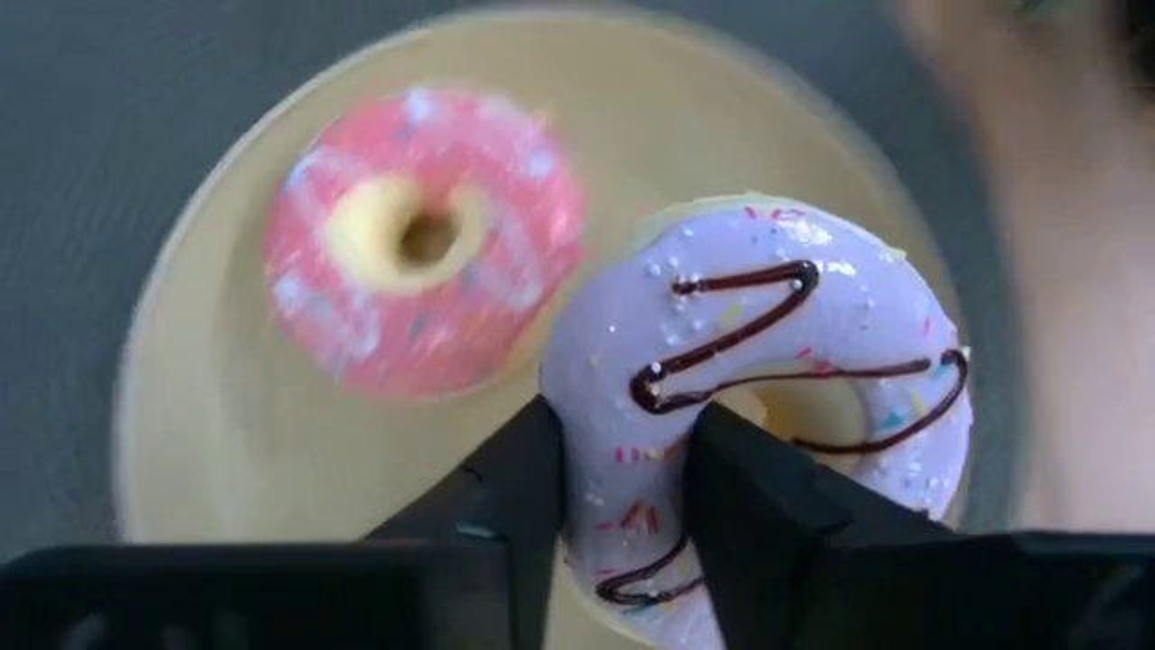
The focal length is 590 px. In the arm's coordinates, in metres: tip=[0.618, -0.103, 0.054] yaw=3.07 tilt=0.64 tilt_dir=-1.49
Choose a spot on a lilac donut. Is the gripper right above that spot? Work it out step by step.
Lilac donut: pixel (764, 287)
Where the gripper would land: (630, 421)
Gap right in the image ≈ 0.020 m
Gap up in the image ≈ 0.016 m
Image right, in the arm's axes = (cos(yaw), sin(yaw)) = (cos(3.07), sin(3.07)) = (-0.997, 0.072)
Image up, in the arm's axes = (-sin(yaw), cos(yaw)) = (-0.072, -0.997)
Move = gap right · image right + gap up · image up = 0.020 · (-0.997, 0.072) + 0.016 · (-0.072, -0.997) = (-0.021, -0.015) m
Goal = tip + move = (0.618, -0.103) + (-0.021, -0.015) = (0.597, -0.118) m
Distance to move = √((-0.021)² + (-0.015)²) = 0.026 m
Lined up (within 0.02 m)? 0.026 ≥ 0.02, so no
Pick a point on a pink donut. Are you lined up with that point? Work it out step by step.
Pink donut: pixel (410, 333)
Where the gripper would land: (630, 421)
Gap right in the image ≈ -0.048 m
Gap up in the image ≈ 0.022 m
Image right, in the arm's axes = (cos(yaw), sin(yaw)) = (cos(3.07), sin(3.07)) = (-0.997, 0.072)
Image up, in the arm's axes = (-sin(yaw), cos(yaw)) = (-0.072, -0.997)
Move = gap right · image right + gap up · image up = -0.048 · (-0.997, 0.072) + 0.022 · (-0.072, -0.997) = (0.046, -0.025) m
Goal = tip + move = (0.618, -0.103) + (0.046, -0.025) = (0.664, -0.128) m
Distance to move = √(0.046² + (-0.025)²) = 0.052 m
Lined up (within 0.02 m)? 0.052 ≥ 0.02, so no
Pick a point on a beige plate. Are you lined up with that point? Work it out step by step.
Beige plate: pixel (262, 457)
Where the gripper would land: (630, 421)
Gap right in the image ≈ -0.095 m
Gap up in the image ≈ -0.005 m
Image right, in the arm's axes = (cos(yaw), sin(yaw)) = (cos(3.07), sin(3.07)) = (-0.997, 0.072)
Image up, in the arm's axes = (-sin(yaw), cos(yaw)) = (-0.072, -0.997)
Move = gap right · image right + gap up · image up = -0.095 · (-0.997, 0.072) + (-0.005) · (-0.072, -0.997) = (0.095, -0.002) m
Goal = tip + move = (0.618, -0.103) + (0.095, -0.002) = (0.713, -0.105) m
Distance to move = √(0.095² + (-0.002)²) = 0.095 m
Lined up (within 0.02 m)? 0.095 ≥ 0.02, so no
